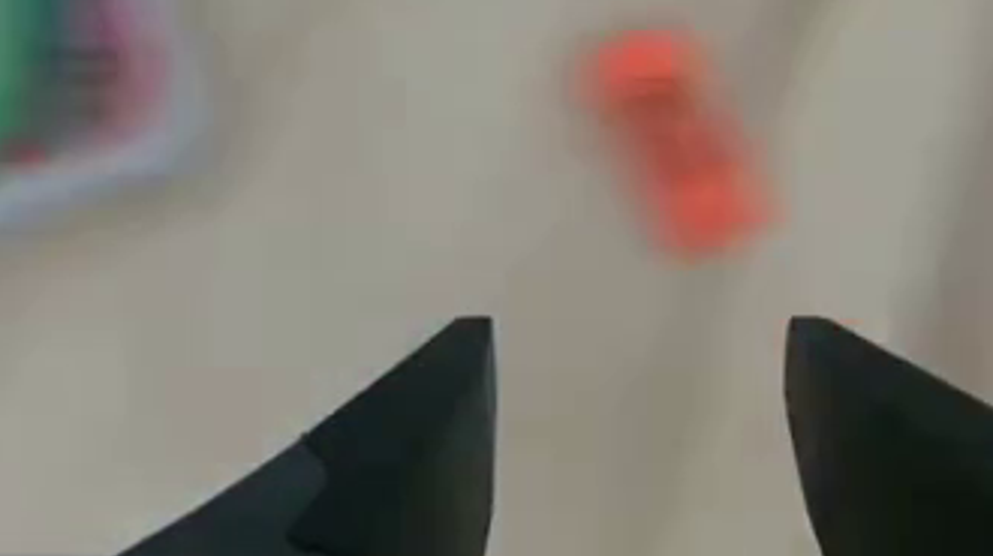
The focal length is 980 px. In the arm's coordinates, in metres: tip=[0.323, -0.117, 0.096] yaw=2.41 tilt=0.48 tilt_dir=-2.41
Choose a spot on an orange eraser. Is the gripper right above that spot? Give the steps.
Orange eraser: pixel (648, 76)
Spot straight below the gripper: (582, 345)
Error right in the picture ≈ 0.014 m
Error up in the picture ≈ 0.059 m
Picture right, in the arm's axes = (cos(yaw), sin(yaw)) = (cos(2.41), sin(2.41)) = (-0.744, 0.668)
Picture up, in the arm's axes = (-sin(yaw), cos(yaw)) = (-0.668, -0.744)
Move = error right * picture right + error up * picture up = 0.014 * (-0.744, 0.668) + 0.059 * (-0.668, -0.744) = (-0.050, -0.035) m
Target = tip + move = (0.323, -0.117) + (-0.050, -0.035) = (0.273, -0.152) m
Distance to move = sqrt((-0.050)^2 + (-0.035)^2) = 0.061 m
Lined up (within 0.02 m)? 0.061 >= 0.02, so no
